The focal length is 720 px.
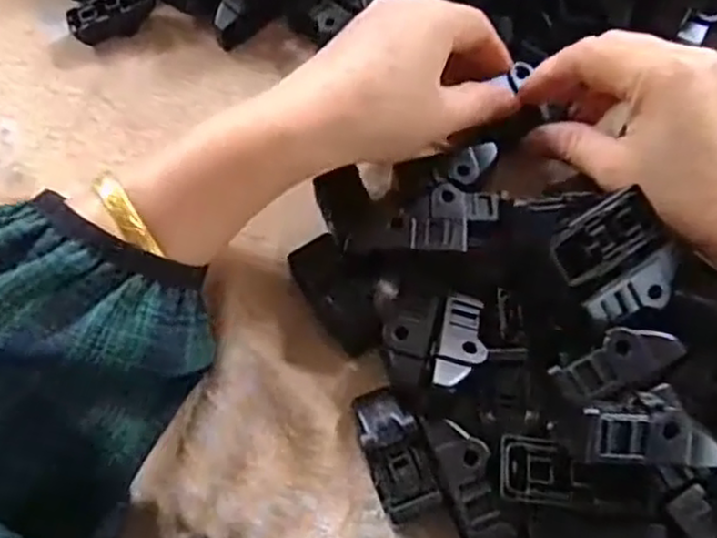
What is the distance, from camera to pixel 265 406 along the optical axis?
293 millimetres

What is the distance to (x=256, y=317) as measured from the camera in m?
0.306

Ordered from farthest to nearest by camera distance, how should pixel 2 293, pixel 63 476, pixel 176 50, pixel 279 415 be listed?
1. pixel 176 50
2. pixel 279 415
3. pixel 63 476
4. pixel 2 293

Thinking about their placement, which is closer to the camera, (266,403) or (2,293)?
(2,293)

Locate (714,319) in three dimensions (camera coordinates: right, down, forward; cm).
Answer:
(13.4, 1.9, 28.2)

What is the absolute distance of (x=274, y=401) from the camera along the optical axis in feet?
0.960

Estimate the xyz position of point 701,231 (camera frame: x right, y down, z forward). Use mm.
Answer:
(126, -14, 270)

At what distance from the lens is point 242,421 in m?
0.292

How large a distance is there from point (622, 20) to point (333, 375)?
8.60 inches

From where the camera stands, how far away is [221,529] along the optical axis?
0.899 feet

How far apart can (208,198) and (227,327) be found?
64 mm

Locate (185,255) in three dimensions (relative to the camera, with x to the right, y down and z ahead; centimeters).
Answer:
(-6.5, -0.5, 26.8)

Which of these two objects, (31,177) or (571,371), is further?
(31,177)

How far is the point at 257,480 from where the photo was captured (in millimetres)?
280

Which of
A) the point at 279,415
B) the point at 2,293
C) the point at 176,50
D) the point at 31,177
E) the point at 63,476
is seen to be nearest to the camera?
the point at 2,293

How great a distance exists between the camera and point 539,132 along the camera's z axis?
32.7 cm

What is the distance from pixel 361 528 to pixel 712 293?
159 mm

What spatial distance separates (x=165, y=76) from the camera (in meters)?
0.362

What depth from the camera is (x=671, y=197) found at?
0.899 feet

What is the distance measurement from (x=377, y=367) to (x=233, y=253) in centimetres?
8.1

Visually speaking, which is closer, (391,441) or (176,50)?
(391,441)

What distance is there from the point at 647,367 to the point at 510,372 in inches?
1.90

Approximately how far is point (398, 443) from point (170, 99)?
203 mm
